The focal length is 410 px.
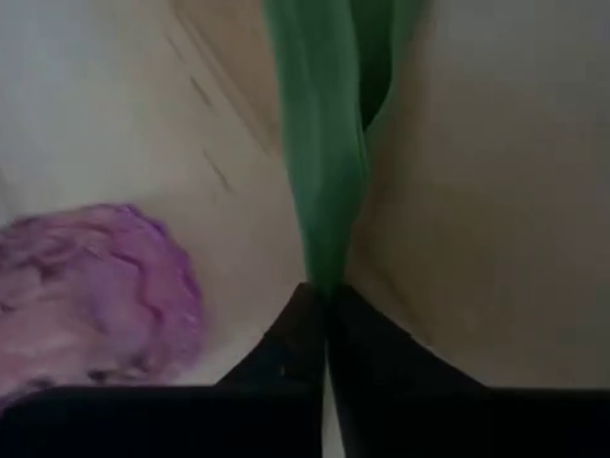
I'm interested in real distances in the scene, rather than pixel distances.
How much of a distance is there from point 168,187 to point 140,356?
59mm

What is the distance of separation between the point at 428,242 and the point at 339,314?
2.8cm

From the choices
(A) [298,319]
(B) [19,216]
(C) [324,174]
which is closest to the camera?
(A) [298,319]

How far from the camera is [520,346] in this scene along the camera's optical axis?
0.092m

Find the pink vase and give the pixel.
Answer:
(50, 299)

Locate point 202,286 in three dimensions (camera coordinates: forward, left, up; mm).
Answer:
(132, 33, -19)

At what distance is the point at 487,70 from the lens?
0.272ft

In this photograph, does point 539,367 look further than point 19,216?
No

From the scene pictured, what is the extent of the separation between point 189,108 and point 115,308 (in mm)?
71

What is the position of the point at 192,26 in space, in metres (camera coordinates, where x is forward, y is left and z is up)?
(0.111, 0.031, 0.055)

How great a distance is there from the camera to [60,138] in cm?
14.7

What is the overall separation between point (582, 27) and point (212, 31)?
0.083 metres

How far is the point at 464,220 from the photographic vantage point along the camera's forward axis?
9.1 centimetres

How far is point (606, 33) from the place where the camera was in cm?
7.3

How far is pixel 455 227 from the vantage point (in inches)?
3.65

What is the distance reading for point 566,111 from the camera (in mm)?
79

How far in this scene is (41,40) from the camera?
5.49 inches

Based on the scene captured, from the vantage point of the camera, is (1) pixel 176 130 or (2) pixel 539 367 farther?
(1) pixel 176 130
